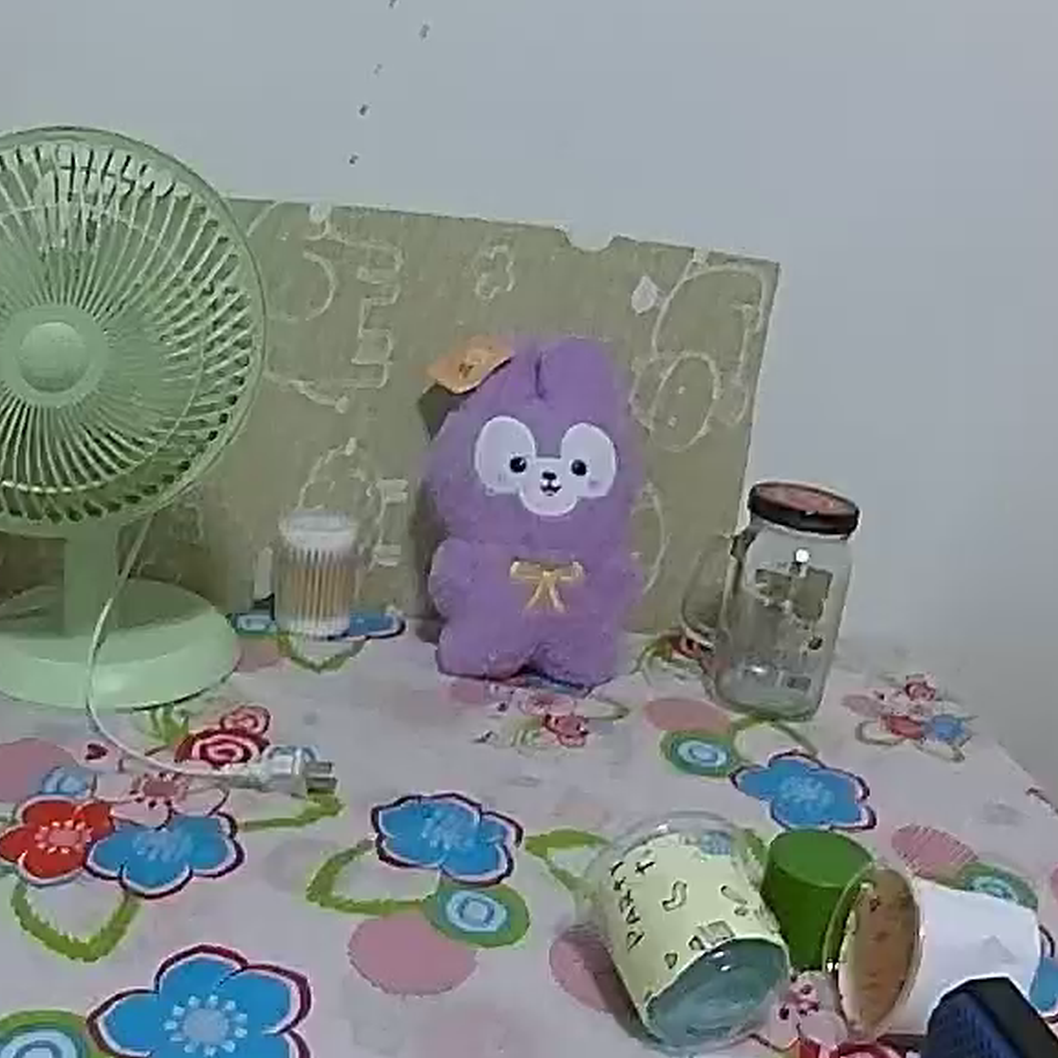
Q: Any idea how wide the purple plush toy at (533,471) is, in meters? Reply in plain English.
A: The span of the purple plush toy at (533,471) from edge to edge is 0.127 meters.
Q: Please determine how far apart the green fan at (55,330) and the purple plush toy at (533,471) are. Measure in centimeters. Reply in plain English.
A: The segment joining the green fan at (55,330) and the purple plush toy at (533,471) has a length of 31.8 centimeters.
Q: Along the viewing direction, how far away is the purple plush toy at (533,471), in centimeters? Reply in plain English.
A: The purple plush toy at (533,471) lies at roughly 70.8 centimeters from the camera.
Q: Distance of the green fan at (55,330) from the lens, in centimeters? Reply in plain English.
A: Seen from the camera, the green fan at (55,330) lies at a depth of 51.0 centimeters.
